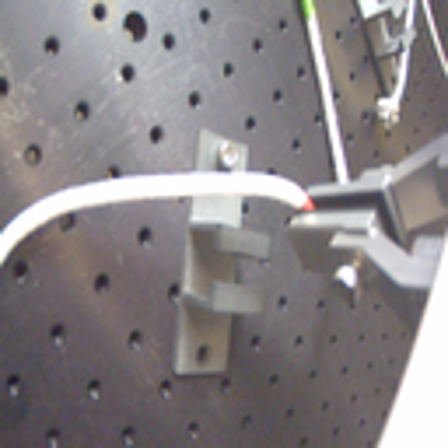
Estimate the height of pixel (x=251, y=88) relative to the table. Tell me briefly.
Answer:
Its height is 0.0 cm.
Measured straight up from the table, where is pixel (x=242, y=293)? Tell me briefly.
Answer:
Its height is 2.7 cm.
